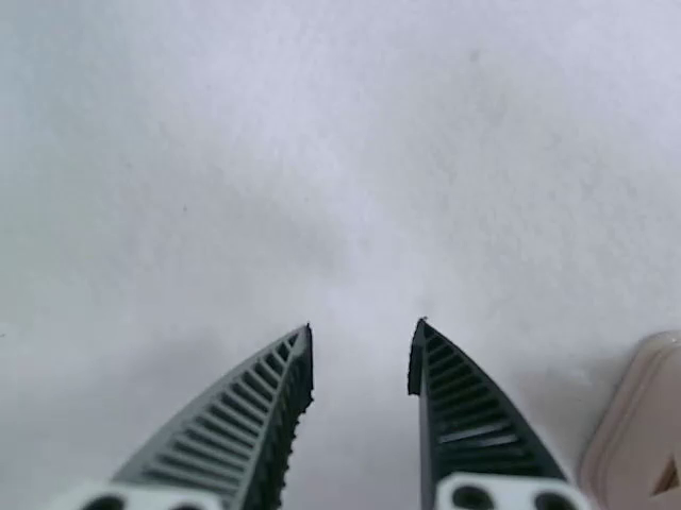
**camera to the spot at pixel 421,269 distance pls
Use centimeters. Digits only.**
15.9

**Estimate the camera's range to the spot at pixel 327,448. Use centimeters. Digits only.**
15.4

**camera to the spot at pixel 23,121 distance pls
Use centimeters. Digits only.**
14.9

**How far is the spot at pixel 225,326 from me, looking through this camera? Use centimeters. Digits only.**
15.2

